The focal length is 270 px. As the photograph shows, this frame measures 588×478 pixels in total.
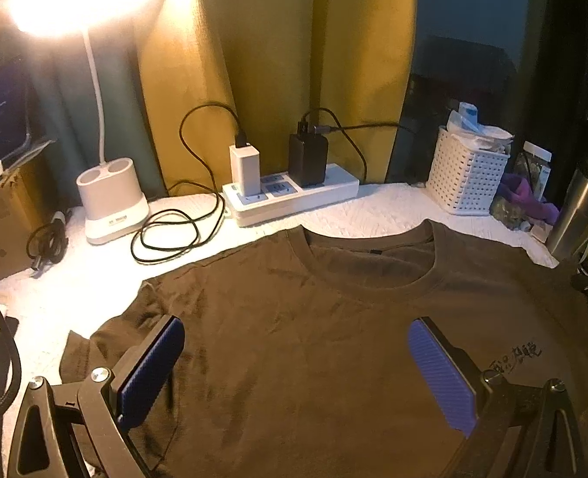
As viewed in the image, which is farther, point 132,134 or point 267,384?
point 132,134

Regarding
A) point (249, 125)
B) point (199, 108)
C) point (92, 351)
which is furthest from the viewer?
point (249, 125)

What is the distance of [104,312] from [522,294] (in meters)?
0.468

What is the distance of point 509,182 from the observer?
36.4 centimetres

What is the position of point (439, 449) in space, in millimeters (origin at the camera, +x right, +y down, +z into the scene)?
(110, 160, 133)

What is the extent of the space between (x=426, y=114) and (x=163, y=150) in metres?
0.401

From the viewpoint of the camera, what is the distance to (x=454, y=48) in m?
0.312

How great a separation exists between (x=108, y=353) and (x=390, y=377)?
0.760 ft

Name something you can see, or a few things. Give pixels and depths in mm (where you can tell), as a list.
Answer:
- steel flask (582,212)
- brown T-shirt (321,347): 210 mm
- lit lamp (112,199): 313 mm
- white cloth (378,212): 370 mm
- power strip (299,194): 349 mm
- white basket (465,177): 331 mm

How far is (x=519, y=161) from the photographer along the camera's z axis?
363mm

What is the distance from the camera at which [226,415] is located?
0.521 ft

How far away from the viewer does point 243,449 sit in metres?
0.141

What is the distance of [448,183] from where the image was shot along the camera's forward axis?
36.8 cm

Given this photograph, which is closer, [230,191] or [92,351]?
[92,351]

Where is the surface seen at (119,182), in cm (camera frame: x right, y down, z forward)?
(-24.5, -8.0, 31.1)

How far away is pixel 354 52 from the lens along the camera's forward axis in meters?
0.282

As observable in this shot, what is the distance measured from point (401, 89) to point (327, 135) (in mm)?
129

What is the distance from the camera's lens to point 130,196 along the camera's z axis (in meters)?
0.335
